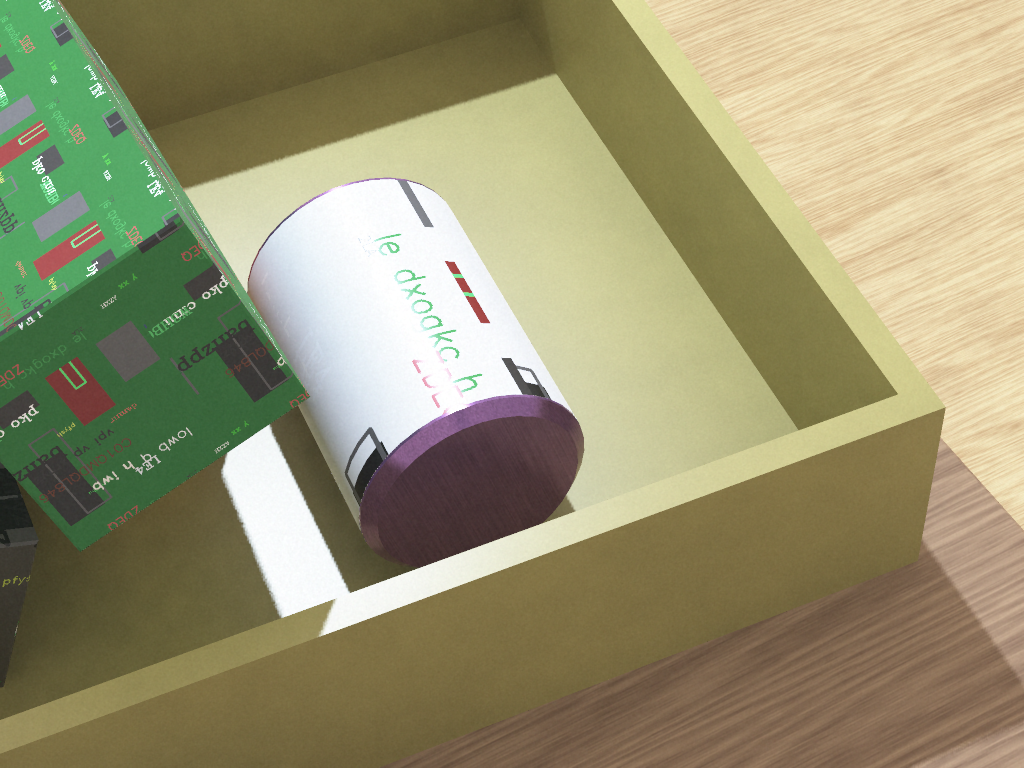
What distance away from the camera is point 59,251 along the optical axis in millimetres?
602

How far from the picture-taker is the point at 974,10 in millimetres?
2037

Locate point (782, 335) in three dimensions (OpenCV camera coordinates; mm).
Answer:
(87, -16, 755)

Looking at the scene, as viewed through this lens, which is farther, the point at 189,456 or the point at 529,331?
the point at 529,331

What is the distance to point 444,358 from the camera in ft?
2.277

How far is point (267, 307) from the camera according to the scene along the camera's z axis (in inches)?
29.26

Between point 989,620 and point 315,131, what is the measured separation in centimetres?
31.3

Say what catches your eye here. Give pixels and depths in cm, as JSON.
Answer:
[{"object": "can", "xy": [414, 372], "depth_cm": 69.2}]

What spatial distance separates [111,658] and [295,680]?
0.319 feet

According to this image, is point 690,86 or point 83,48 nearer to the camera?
point 83,48

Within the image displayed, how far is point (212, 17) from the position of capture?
84.5 centimetres

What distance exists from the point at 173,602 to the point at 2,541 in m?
0.079

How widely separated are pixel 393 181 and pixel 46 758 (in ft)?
0.741

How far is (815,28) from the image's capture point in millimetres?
2026

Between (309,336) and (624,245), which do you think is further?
(624,245)

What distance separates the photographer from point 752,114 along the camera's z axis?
6.418 feet

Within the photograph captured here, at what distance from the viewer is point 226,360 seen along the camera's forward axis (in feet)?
2.026

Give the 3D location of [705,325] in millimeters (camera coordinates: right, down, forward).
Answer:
(66, -20, 800)
